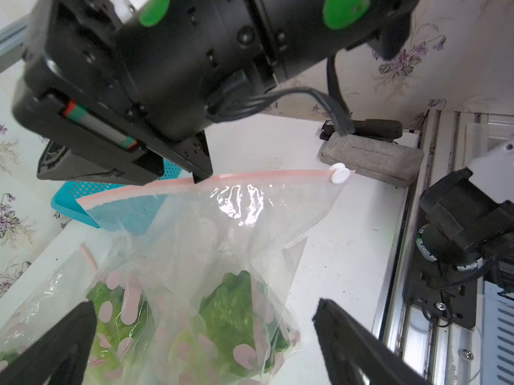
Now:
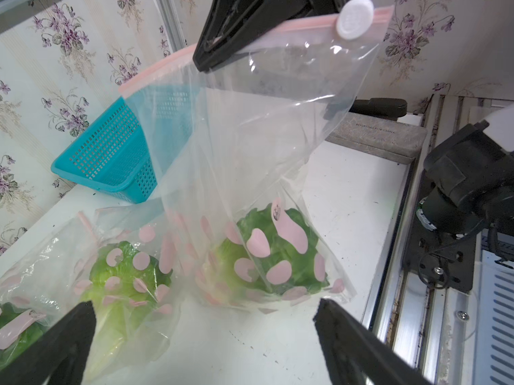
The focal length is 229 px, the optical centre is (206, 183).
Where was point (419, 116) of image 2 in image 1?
[416, 134]
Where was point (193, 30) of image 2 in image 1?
hidden
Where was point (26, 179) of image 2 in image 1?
[28, 214]
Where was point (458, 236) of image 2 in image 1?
[459, 268]
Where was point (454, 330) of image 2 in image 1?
[459, 371]
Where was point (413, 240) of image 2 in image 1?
[414, 271]
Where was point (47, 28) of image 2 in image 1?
hidden
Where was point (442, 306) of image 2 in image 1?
[446, 344]
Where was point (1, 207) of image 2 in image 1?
[4, 244]
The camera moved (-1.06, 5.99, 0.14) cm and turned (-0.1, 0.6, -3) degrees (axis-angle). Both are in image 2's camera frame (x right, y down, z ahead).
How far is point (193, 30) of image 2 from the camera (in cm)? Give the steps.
Same point in image 1: hidden, so can't triangulate
Depth ≈ 77.0 cm
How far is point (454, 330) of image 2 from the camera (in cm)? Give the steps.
Same point in image 1: (459, 371)
Lens distortion: small, but non-square pixels can throw off triangulation
Depth ≈ 28.0 cm
